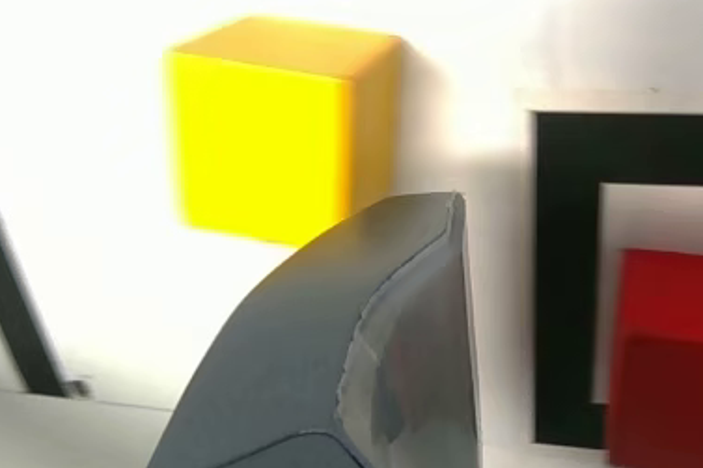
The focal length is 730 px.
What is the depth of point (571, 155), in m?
0.181
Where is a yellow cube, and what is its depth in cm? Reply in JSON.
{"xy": [284, 103], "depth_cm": 14.6}
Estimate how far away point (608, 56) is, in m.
0.167
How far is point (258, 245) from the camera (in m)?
0.214
